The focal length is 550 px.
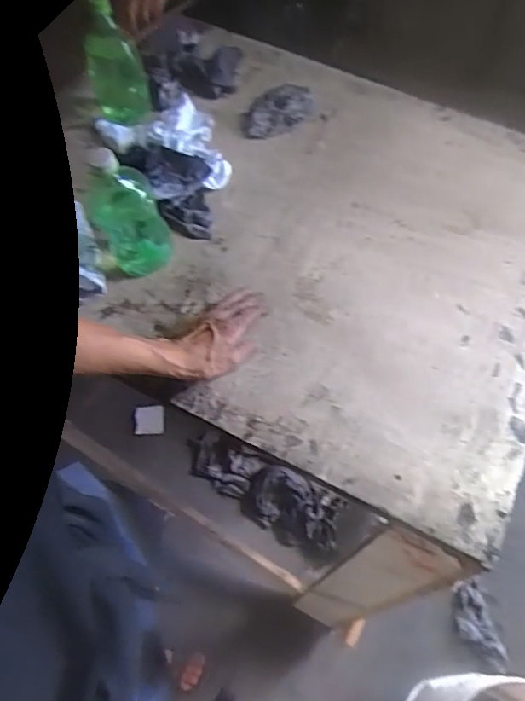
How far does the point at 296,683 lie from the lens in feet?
4.183

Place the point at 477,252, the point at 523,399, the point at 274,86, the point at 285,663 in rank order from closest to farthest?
the point at 523,399
the point at 477,252
the point at 274,86
the point at 285,663

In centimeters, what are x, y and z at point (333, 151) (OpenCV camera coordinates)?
(13.3, -37.2, 103.0)

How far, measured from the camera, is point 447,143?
106.1 centimetres

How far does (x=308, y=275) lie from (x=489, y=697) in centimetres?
93.6

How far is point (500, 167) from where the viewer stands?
3.422 ft

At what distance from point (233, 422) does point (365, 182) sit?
514mm

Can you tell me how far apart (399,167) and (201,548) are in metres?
1.038

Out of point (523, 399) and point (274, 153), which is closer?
point (523, 399)

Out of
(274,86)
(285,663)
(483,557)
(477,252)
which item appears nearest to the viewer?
(483,557)

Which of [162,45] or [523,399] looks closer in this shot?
[523,399]

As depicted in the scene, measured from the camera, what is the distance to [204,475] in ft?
4.907

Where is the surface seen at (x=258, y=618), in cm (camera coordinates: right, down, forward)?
(-1.0, 66.5, 136.7)

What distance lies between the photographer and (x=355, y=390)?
739 mm

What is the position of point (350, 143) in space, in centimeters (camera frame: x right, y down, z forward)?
(16.9, -39.7, 105.8)

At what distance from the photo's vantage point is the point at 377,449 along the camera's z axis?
69.5cm

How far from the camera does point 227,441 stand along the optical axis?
1524 mm

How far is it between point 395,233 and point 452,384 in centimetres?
28.7

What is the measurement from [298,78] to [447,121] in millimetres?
316

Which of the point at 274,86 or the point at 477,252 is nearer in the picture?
the point at 477,252

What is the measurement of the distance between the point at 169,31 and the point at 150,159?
38.7 cm

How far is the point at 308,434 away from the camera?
703 millimetres

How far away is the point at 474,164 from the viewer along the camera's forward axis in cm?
104.4
